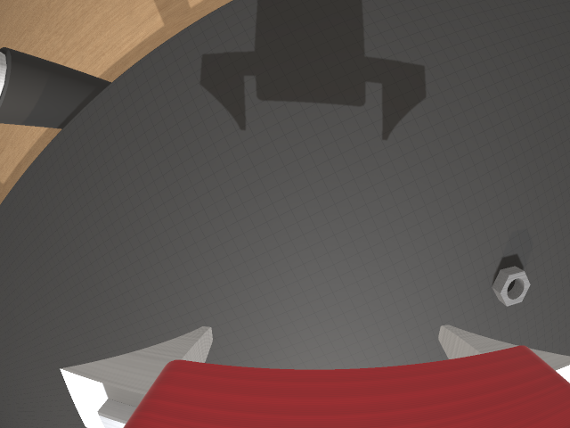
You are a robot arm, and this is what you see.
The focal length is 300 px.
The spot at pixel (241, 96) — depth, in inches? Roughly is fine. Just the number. 8
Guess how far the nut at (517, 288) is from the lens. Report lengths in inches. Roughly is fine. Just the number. 7
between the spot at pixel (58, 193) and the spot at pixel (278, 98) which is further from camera spot at pixel (58, 193)
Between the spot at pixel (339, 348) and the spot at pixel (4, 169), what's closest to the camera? spot at pixel (339, 348)
